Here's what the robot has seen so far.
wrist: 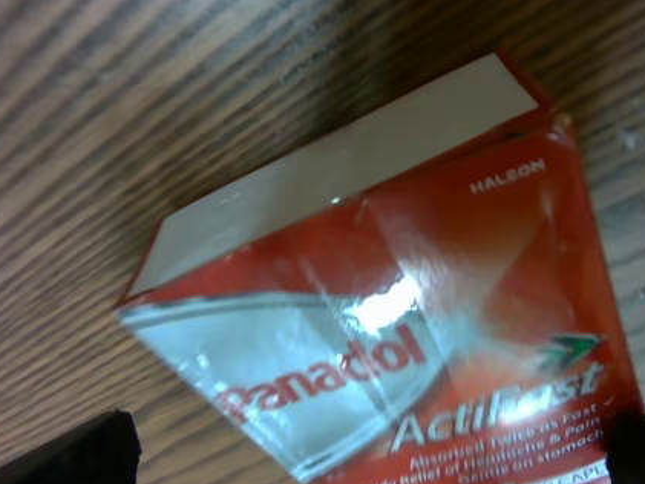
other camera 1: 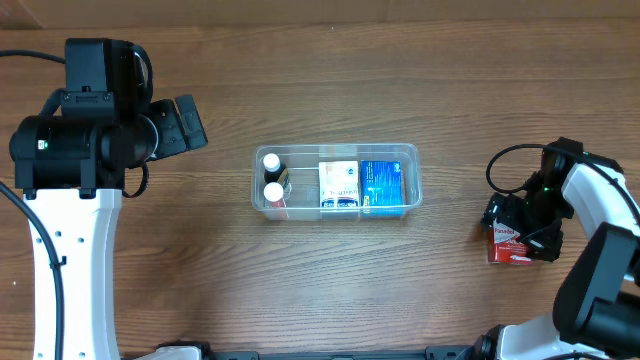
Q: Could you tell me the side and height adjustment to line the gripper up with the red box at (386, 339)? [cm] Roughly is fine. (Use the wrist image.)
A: Roughly 0 centimetres to the right and 3 centimetres up.
